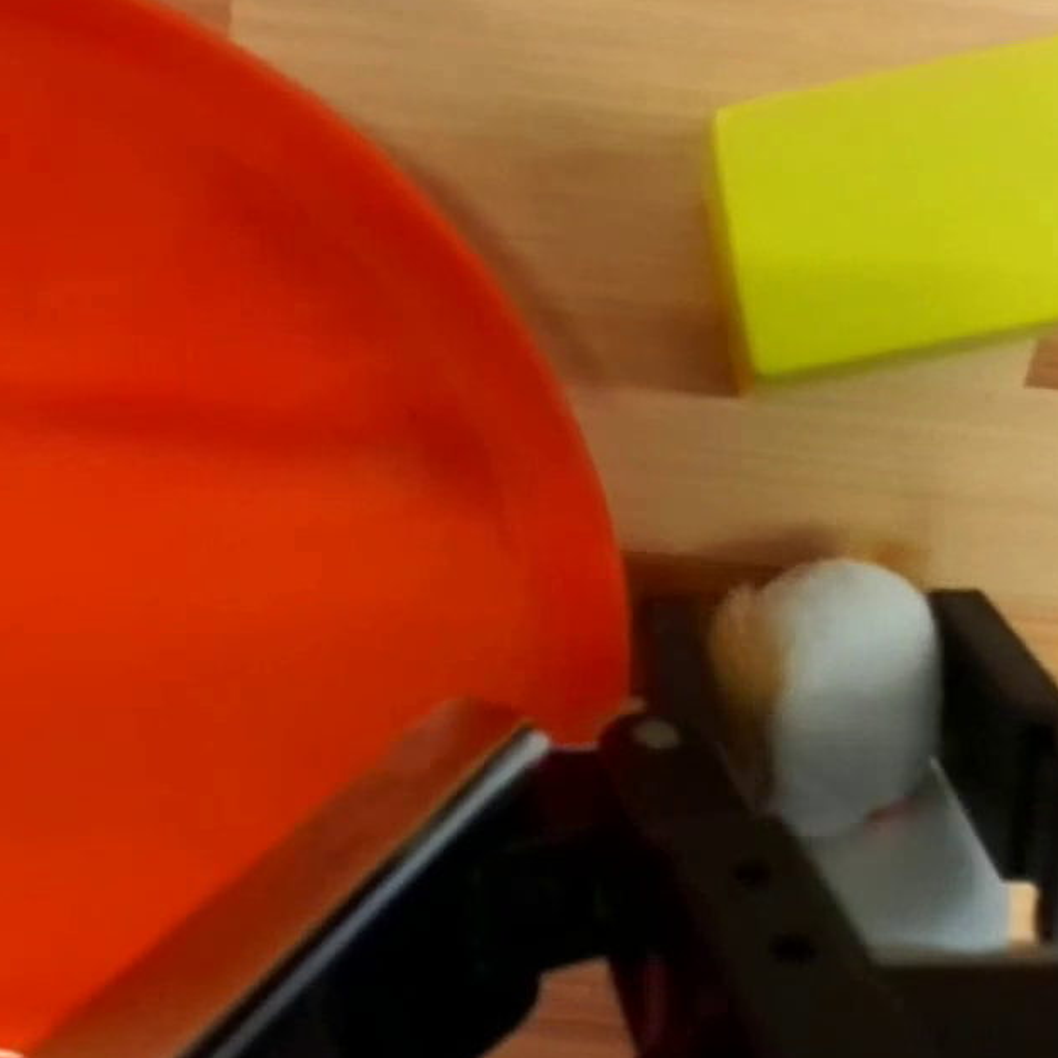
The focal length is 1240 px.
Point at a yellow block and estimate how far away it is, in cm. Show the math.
Location: (935, 207)
Edges: (904, 69), (960, 349)
Size in the image = √((960 − 904)² + (349 − 69)²) = 286 px
Physical size ≈ 3.0 cm
Distance = focal length × physical size / size in the image = 1240 × 3.0 / 286 = 13.0 cm
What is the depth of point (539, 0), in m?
0.145
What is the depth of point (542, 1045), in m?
0.203
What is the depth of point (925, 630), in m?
0.154
